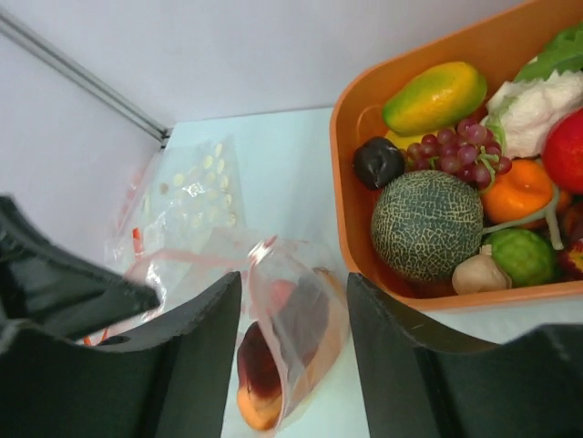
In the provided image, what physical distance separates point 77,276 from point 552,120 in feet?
1.357

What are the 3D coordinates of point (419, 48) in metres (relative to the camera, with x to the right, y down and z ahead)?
(0.131, -0.186, 0.357)

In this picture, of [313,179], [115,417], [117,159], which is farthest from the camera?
[117,159]

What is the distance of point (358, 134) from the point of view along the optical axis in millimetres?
418

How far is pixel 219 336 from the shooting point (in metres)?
0.106

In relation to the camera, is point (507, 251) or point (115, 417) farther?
point (507, 251)

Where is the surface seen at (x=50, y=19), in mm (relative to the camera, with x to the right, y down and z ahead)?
(-407, -357, 589)

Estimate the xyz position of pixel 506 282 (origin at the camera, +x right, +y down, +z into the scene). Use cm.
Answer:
(18.9, 4.6, 31.0)

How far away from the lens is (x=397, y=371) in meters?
0.080

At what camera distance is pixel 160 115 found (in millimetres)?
828

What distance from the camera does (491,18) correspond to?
327mm

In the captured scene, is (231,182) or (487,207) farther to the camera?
(231,182)

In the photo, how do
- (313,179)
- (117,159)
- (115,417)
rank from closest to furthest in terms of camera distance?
(115,417) < (313,179) < (117,159)

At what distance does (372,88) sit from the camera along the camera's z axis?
39.7 cm

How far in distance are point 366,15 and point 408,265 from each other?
309 millimetres

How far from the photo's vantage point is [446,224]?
0.323 metres

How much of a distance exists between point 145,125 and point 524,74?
789 millimetres

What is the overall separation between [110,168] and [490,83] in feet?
2.528

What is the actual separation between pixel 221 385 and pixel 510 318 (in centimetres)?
38.0

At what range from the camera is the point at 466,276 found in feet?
1.053

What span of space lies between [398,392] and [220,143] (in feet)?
2.323

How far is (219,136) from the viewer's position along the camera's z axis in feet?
2.445
